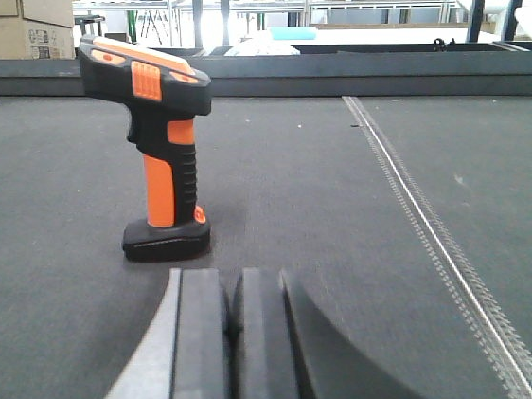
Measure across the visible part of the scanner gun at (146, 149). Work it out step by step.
Physical span ≈ 18.1 cm
Edges: (143, 47), (150, 260)
Span in the image = √((150 − 143)² + (260 − 47)²) = 213 px
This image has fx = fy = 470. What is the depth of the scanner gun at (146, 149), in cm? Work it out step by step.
Distance from the camera = focal length × physical span / span in the image = 470 × 18.1 / 213 = 39.9 cm
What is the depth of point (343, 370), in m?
0.076
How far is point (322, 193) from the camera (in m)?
0.536
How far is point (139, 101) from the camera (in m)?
0.354
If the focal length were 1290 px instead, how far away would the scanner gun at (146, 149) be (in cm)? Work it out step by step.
Distance from the camera = focal length × physical span / span in the image = 1290 × 18.1 / 213 = 109.6 cm
